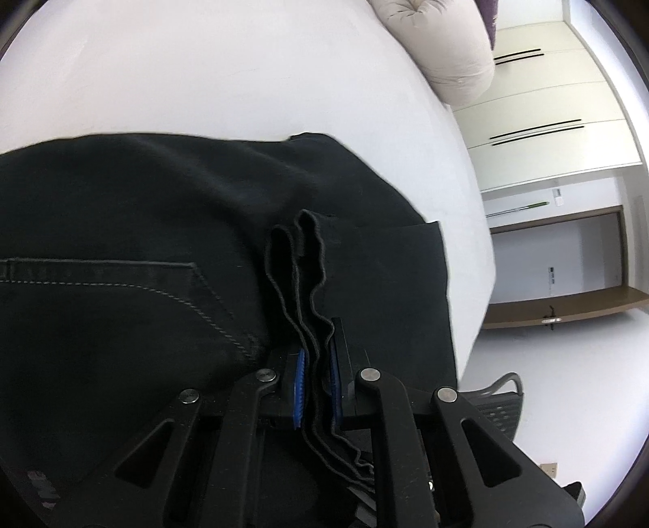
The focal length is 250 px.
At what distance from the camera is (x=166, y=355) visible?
0.077m

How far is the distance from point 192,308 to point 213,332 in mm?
12

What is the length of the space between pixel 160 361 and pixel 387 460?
8.0cm

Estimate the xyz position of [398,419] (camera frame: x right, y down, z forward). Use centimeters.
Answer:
(2.1, 3.8, 5.3)

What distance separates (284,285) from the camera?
0.111m

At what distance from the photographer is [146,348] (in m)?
0.072

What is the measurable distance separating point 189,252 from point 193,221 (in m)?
0.012

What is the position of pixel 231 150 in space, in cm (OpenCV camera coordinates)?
(-3.8, -5.3, 10.0)

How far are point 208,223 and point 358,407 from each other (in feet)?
0.280

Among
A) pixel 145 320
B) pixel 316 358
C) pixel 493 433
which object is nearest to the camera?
pixel 493 433

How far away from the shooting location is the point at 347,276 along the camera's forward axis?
141mm

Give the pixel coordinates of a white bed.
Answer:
[243, 73]

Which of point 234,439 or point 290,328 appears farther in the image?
point 290,328

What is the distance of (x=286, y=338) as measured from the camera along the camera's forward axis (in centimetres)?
10.9

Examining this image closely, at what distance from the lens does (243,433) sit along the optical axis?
0.051 metres

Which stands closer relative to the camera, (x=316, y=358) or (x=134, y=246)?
(x=134, y=246)

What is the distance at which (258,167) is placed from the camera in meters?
0.110

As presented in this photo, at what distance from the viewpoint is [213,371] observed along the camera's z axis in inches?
3.51
